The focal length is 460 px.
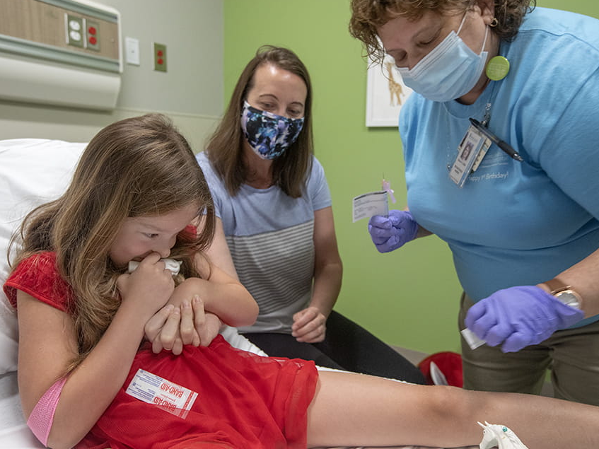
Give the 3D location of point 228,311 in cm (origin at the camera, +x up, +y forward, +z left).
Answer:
(-22, 117, 18)

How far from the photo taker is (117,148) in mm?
1007

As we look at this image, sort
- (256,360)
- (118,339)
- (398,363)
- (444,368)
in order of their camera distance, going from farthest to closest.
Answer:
(444,368) → (398,363) → (256,360) → (118,339)

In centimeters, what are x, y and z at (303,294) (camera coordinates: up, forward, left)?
(-26, 173, -2)

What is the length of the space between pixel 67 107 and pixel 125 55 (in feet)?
1.25

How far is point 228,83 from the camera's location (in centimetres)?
272

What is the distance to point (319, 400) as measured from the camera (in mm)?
1003

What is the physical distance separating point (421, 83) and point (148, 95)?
1.63 meters

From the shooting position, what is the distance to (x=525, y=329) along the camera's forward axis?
84 cm

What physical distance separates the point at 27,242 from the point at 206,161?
629 mm

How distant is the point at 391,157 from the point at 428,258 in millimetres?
528

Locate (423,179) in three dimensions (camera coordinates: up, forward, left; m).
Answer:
(0.12, 1.22, -0.33)

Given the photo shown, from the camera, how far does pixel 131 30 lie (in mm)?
2152

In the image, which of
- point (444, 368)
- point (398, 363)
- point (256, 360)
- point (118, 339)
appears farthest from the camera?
point (444, 368)

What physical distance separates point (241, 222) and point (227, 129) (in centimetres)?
31

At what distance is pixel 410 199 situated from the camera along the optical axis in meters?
1.27

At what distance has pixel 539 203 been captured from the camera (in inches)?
39.2

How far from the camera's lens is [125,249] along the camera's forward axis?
3.43ft

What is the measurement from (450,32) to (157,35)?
1736mm

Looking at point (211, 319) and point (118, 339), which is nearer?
point (118, 339)

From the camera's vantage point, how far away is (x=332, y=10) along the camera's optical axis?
2.34 metres

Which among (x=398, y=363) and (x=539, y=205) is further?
(x=398, y=363)
